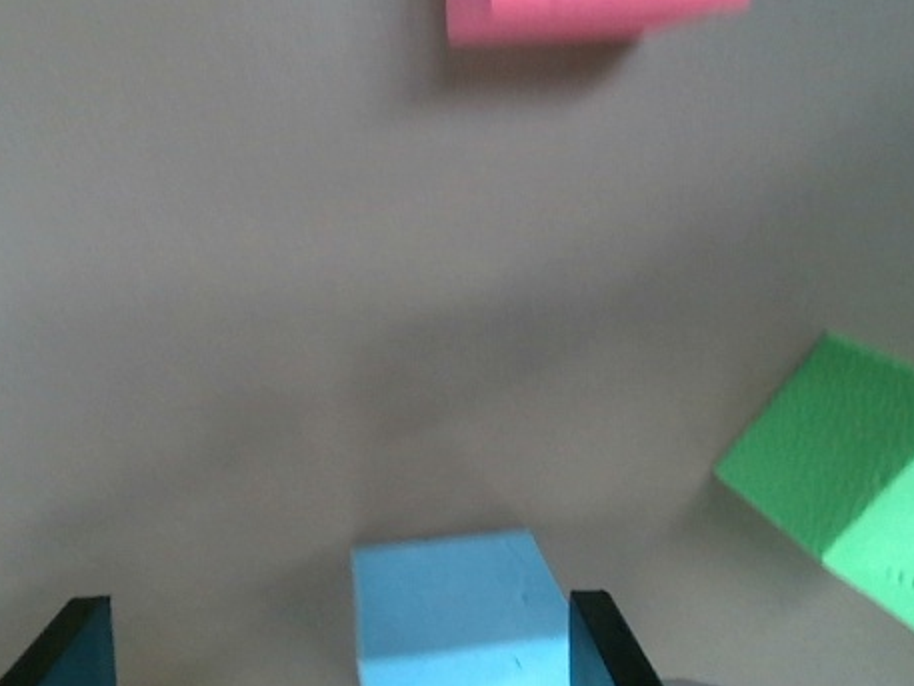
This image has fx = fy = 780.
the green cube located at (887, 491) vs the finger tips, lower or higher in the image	higher
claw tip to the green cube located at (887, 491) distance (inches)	5.9
